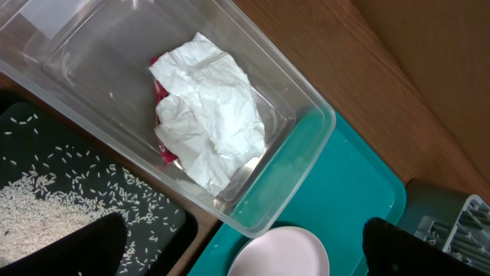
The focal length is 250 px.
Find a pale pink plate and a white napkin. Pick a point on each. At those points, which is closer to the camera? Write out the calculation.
Pale pink plate: pixel (285, 253), depth ≈ 41.2 cm
White napkin: pixel (210, 129), depth ≈ 30.5 cm
Depths: 30.5 < 41.2
Answer: white napkin
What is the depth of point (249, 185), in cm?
37.6
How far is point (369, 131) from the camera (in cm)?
47.1
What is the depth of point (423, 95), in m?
0.515
